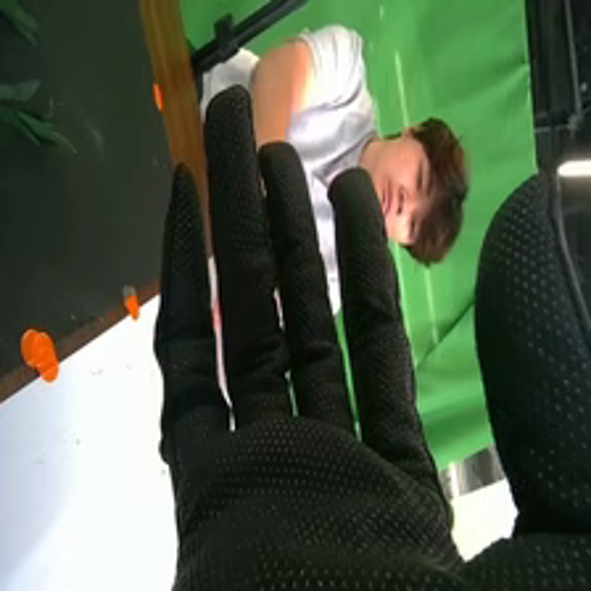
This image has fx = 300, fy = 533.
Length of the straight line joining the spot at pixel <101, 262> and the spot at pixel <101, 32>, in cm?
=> About 13.7 centimeters.
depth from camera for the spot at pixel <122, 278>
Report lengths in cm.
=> Roughly 25.2 centimeters.
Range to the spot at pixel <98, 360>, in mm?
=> Depth: 215 millimeters.
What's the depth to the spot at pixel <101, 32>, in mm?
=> I'd say 280 millimeters.
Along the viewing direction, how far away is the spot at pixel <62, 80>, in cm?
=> 22.6 centimeters from the camera.
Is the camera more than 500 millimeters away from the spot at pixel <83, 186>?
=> No
